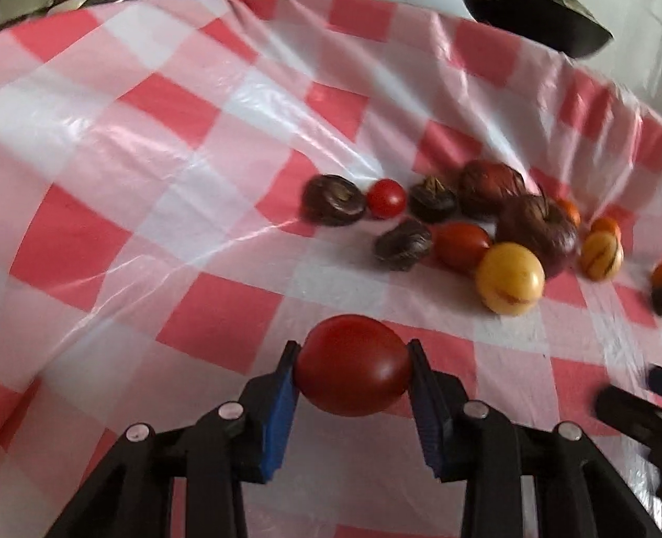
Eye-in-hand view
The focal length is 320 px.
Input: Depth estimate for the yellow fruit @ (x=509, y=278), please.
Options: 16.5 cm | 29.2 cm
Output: 16.5 cm
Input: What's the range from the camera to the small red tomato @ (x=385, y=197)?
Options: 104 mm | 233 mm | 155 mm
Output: 233 mm
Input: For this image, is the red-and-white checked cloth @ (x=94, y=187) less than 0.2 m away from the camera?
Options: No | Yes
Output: Yes
